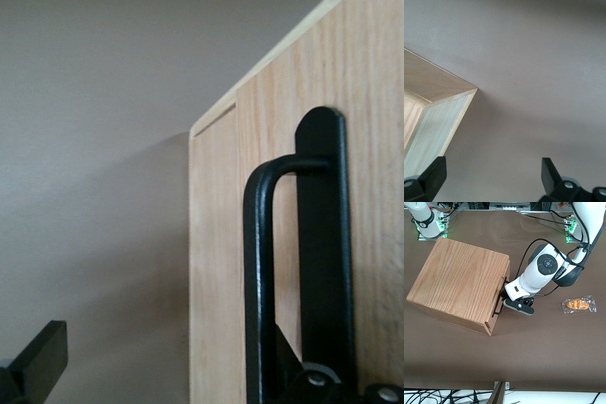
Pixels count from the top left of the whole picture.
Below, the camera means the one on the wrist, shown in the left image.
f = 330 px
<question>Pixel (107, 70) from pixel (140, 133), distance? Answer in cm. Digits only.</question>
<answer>7.7</answer>
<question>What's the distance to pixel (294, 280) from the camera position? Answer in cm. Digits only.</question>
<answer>15.7</answer>
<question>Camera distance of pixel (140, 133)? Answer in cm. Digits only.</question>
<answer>36.2</answer>
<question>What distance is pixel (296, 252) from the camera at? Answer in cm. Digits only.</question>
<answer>15.7</answer>
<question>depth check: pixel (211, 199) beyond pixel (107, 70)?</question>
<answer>No.</answer>
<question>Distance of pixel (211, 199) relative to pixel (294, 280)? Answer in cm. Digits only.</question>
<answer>14.9</answer>
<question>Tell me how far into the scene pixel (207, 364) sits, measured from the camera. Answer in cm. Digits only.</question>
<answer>30.6</answer>
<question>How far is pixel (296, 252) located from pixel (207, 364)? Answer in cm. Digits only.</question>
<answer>20.2</answer>
